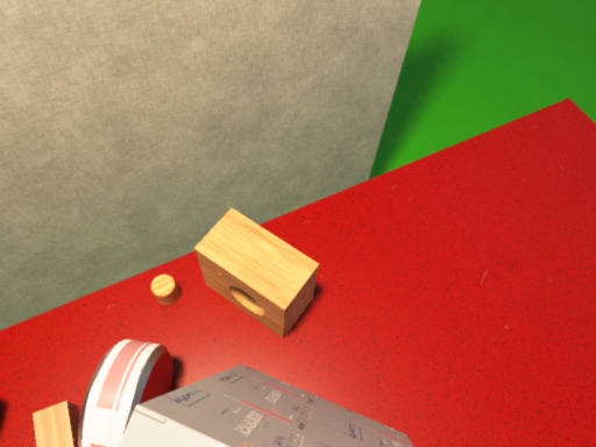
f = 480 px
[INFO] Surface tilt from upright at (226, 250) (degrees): 90
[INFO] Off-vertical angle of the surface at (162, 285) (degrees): 90
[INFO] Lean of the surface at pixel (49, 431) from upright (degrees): 90
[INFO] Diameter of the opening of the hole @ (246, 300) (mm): 36
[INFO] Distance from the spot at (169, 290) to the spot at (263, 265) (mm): 93
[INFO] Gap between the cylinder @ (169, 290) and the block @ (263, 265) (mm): 24
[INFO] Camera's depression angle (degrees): 60
